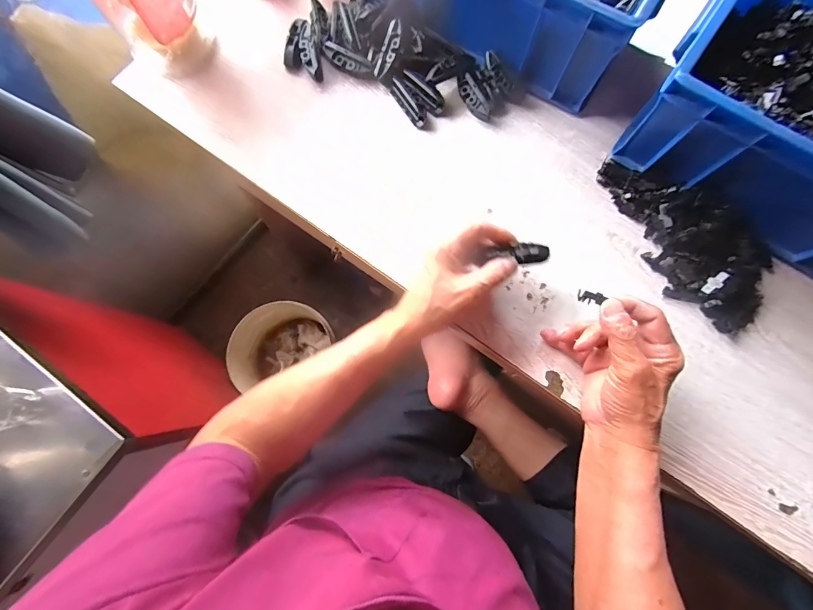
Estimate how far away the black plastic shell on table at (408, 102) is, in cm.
45.7
